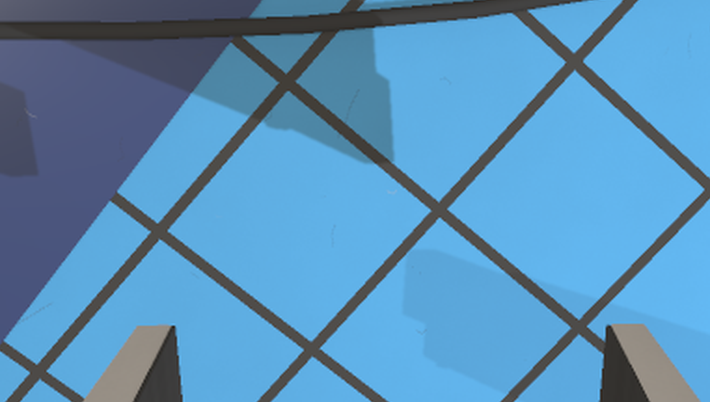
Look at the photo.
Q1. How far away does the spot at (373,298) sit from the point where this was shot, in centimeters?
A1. 21.0 cm

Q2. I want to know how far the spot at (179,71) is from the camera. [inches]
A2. 7.6 in

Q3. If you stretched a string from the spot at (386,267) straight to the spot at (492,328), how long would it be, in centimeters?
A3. 3.4 cm

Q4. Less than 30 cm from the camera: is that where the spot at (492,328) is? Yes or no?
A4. yes

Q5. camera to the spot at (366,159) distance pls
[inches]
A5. 7.8 in

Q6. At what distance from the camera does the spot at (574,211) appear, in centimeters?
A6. 20.3 cm

